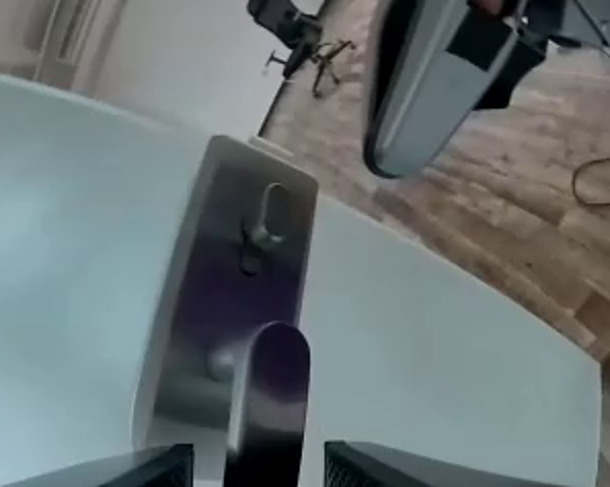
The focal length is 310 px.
<question>Depth estimate for the point at (255, 101), please.</question>
<answer>Roughly 4.32 m from the viewpoint.</answer>
<question>Depth estimate for the point at (64, 29), please.</question>
<answer>Roughly 2.76 m from the viewpoint.</answer>
<question>Depth estimate for the point at (311, 134), please.</question>
<answer>Roughly 3.03 m from the viewpoint.</answer>
<question>Depth estimate for the point at (530, 284), please.</question>
<answer>Roughly 0.93 m from the viewpoint.</answer>
<question>Depth estimate for the point at (251, 251), please.</question>
<answer>Roughly 0.15 m from the viewpoint.</answer>
<question>Depth estimate for the point at (389, 222), please.</question>
<answer>Roughly 1.66 m from the viewpoint.</answer>
<question>How far would I have to move to get from the point at (251, 251) to the point at (389, 222) in a straight line?</question>
<answer>~1.59 m</answer>
